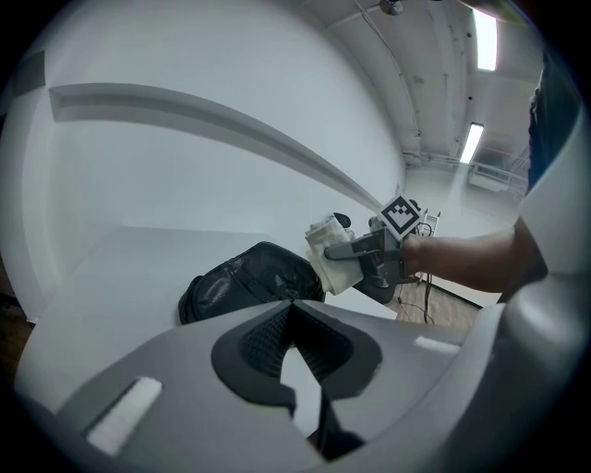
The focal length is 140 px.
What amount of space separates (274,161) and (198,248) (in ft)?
2.567

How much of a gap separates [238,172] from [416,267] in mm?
983

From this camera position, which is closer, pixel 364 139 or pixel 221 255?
pixel 221 255

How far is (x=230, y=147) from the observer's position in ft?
2.433

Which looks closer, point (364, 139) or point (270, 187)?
point (270, 187)

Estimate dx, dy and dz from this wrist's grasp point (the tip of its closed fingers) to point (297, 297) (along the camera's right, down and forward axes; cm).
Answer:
(0.0, 8.8, 18.8)

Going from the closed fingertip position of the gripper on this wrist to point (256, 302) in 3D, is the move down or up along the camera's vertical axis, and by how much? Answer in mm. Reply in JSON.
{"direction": "down", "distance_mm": 95}

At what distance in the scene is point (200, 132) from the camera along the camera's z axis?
0.605m

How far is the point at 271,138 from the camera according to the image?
86.9cm

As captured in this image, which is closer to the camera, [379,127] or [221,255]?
[221,255]

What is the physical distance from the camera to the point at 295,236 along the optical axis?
1.345 meters

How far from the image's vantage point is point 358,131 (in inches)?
49.88

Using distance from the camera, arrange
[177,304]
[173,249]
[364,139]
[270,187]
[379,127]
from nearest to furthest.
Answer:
[177,304] < [173,249] < [270,187] < [364,139] < [379,127]

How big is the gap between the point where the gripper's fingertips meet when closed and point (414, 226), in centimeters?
23.0

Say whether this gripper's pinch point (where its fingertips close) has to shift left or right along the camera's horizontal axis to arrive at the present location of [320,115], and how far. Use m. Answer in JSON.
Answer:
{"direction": "right", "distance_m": 0.206}

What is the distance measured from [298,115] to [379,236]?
1018mm

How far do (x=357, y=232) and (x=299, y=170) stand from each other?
1.571 m

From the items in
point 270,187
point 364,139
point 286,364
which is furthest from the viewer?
point 364,139

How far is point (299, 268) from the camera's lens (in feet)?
1.129

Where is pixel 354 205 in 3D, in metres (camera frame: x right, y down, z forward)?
(0.847, -0.423, 1.862)

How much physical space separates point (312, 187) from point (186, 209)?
103.3 centimetres

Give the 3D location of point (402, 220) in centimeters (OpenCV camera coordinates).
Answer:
(18.8, -2.6, 20.8)

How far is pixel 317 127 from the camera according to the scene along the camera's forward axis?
0.925 metres

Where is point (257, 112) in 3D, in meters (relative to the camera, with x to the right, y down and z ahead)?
(-0.212, -0.706, 0.631)

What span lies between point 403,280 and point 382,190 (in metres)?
2.471

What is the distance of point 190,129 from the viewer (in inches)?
22.21

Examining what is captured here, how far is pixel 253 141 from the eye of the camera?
2.678 ft
